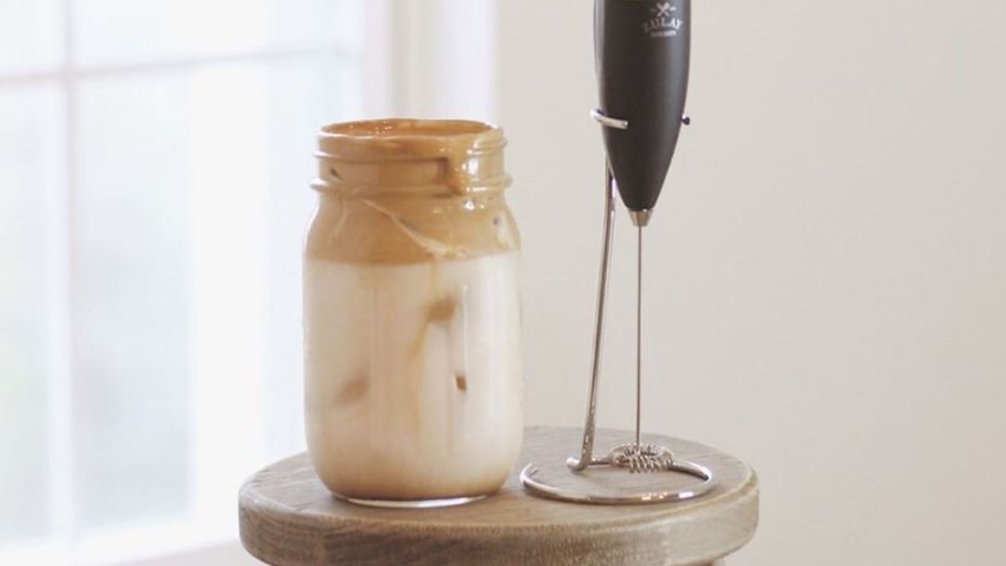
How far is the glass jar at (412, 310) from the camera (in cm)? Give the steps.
Edges: (414, 118), (412, 503)
Physical size ≈ 12.5 cm
Size in the image = √((414 − 412)² + (503 − 118)²) = 385 px
Focal length ≈ 3530 px
Depth = focal length × physical size / size in the image = 3530 × 12.5 / 385 = 114.6 cm
